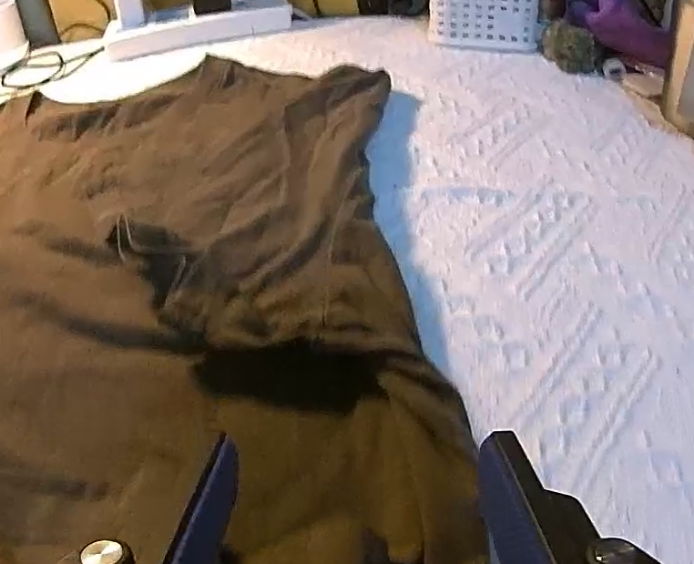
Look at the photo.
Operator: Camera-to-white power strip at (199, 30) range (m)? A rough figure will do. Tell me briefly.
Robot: I'd estimate 0.50 m.
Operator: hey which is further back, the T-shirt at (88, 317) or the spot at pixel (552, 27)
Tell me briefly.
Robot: The spot at pixel (552, 27) is further away.
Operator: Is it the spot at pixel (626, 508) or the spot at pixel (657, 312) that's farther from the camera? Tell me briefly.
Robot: The more distant is the spot at pixel (657, 312).
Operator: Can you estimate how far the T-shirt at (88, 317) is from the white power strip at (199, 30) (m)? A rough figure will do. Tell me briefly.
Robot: It comes to 0.37 m.
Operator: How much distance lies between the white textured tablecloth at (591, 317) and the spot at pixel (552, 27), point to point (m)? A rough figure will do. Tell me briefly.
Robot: approx 0.32 m
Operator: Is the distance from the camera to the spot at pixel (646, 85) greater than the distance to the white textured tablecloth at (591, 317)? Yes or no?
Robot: Yes.
